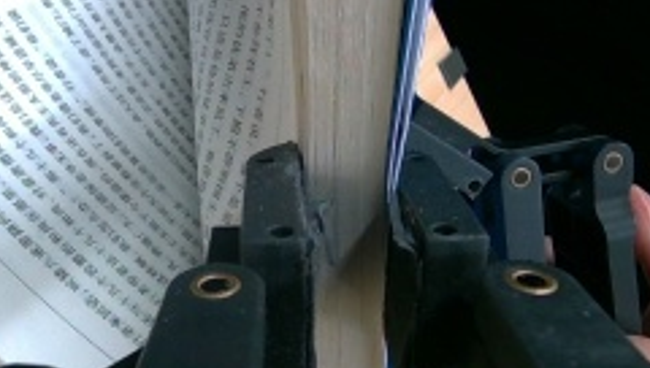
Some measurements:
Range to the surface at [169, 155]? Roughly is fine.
206 millimetres from the camera.
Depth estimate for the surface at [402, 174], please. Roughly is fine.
The depth is 102 millimetres.
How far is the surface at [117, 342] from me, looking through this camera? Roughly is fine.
Roughly 173 millimetres.
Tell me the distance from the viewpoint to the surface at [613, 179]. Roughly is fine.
It's 159 millimetres away.
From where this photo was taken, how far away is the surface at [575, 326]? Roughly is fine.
Close to 68 millimetres.
